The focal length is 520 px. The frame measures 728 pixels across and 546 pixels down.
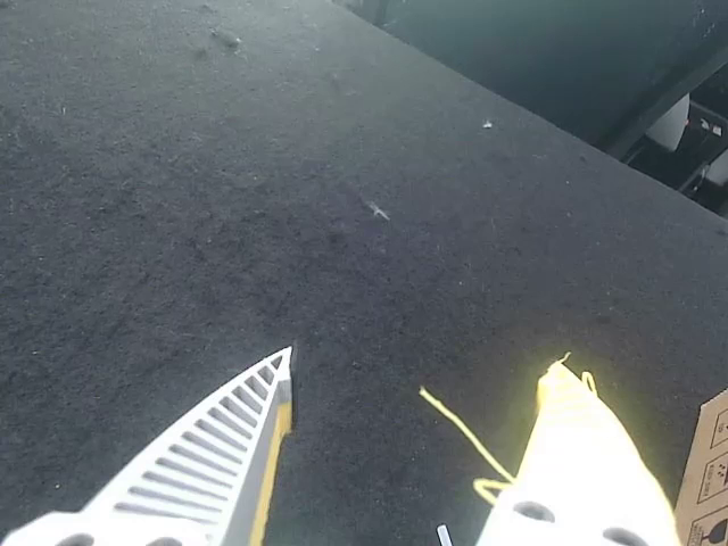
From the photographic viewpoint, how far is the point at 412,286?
26.3 cm

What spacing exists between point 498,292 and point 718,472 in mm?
119

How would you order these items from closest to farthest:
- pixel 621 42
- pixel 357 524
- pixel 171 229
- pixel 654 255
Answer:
pixel 357 524 < pixel 171 229 < pixel 654 255 < pixel 621 42

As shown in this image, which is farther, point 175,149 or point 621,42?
point 621,42

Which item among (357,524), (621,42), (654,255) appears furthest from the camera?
(621,42)

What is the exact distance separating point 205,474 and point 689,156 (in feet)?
4.266

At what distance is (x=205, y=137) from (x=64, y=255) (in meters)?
0.106

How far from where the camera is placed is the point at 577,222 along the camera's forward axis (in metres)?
0.329

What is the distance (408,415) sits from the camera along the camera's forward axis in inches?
8.61

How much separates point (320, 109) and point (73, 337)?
0.207 meters

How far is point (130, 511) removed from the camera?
0.077 metres

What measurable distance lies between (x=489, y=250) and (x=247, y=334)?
0.147 meters

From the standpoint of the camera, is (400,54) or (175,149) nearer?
(175,149)

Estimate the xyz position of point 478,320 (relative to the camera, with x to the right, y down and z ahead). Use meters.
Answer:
(0.065, 0.027, 0.260)

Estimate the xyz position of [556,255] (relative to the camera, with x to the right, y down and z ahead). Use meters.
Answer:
(0.122, -0.006, 0.304)

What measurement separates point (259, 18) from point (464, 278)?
0.858 feet

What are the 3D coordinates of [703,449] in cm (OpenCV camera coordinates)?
(15.9, 8.3, 23.1)

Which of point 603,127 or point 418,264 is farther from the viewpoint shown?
point 603,127

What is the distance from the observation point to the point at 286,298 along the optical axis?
240mm

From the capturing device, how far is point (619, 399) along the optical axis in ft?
0.822

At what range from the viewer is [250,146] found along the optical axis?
301mm

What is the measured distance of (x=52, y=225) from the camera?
0.235 metres

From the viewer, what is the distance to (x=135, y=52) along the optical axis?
331mm
